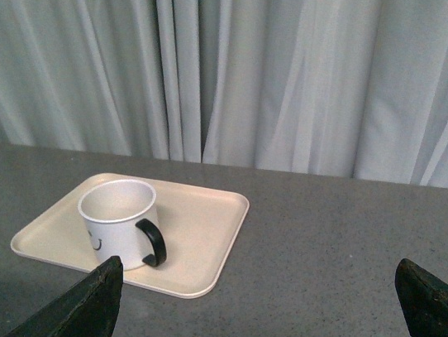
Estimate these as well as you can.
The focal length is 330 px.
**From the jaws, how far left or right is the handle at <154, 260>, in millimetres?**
Left by 107 millimetres.

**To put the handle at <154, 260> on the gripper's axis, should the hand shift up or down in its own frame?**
Down.

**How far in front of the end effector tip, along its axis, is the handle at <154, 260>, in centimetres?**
24.0 centimetres.

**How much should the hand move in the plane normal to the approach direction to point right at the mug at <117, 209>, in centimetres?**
Left by 16.9 centimetres / down by 18.0 centimetres.

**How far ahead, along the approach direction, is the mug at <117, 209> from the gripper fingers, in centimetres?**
31.0 centimetres.

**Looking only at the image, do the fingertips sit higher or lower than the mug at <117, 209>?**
Lower.

